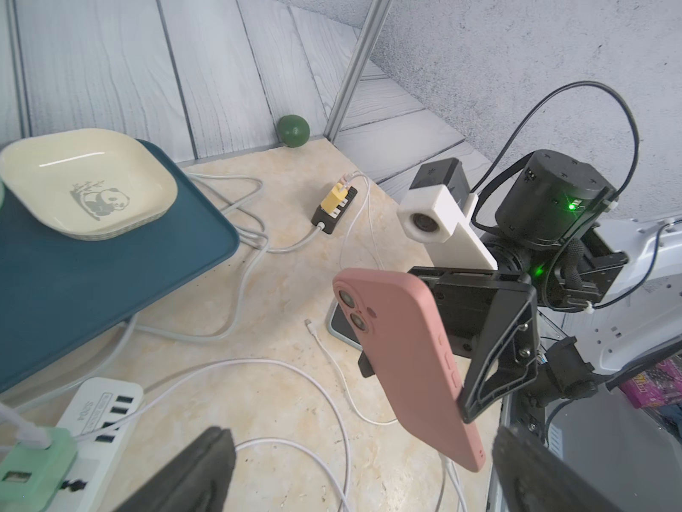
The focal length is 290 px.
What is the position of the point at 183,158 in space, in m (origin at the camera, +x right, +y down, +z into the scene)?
(-0.275, -0.160, 0.532)

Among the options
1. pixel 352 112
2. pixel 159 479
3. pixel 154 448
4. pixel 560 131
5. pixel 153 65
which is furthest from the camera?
pixel 352 112

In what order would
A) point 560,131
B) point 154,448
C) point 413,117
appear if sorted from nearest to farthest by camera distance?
point 154,448
point 560,131
point 413,117

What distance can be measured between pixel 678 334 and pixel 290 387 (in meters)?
0.54

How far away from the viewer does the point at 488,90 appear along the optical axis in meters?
0.65

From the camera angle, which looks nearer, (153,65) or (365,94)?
(153,65)

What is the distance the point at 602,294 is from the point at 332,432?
32.2cm

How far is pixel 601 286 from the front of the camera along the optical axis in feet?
0.84

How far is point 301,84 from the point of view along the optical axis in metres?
0.66

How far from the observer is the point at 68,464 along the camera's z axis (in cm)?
21.1

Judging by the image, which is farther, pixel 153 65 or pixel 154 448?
pixel 153 65

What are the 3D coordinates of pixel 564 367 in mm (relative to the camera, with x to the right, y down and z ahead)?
(387, 180, 465)

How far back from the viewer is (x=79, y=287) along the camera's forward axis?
316 mm

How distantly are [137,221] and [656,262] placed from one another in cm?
55.3

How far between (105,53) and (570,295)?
1.857 ft

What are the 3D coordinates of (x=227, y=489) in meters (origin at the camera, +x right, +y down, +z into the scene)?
(-0.035, 0.067, 0.086)

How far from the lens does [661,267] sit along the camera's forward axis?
25.9cm

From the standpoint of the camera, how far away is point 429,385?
0.528ft

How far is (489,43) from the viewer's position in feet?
2.02

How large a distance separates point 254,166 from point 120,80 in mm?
231

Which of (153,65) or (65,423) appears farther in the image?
(153,65)

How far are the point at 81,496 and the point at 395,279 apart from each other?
0.28 meters

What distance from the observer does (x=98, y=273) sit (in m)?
0.33
